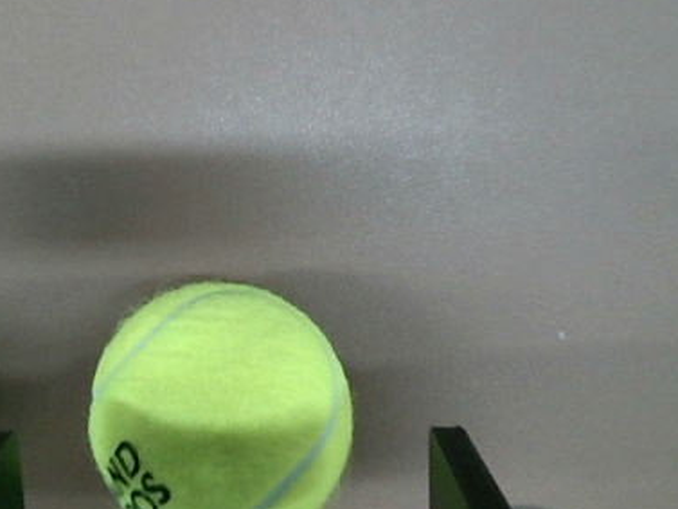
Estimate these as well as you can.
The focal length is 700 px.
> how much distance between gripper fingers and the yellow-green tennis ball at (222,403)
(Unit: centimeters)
1.1
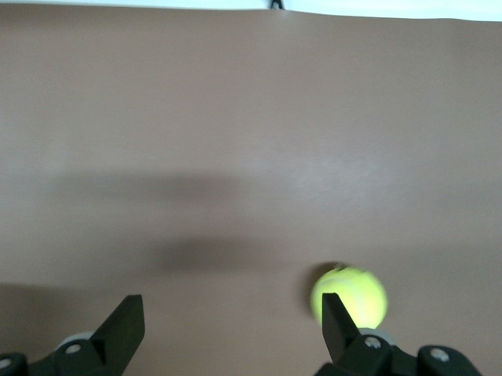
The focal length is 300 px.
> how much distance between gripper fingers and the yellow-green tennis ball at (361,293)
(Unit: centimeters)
16.7
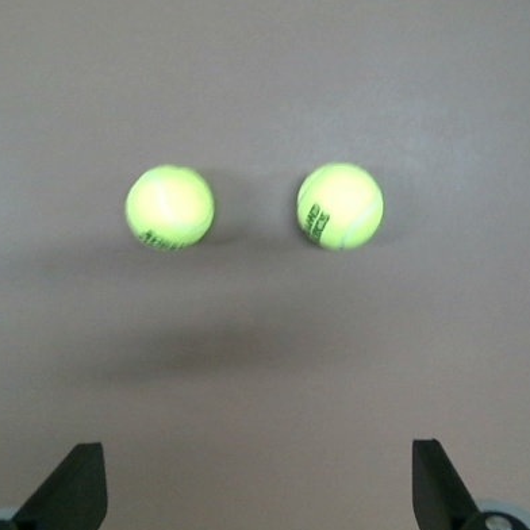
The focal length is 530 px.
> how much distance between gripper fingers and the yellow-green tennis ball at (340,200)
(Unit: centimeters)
26.2
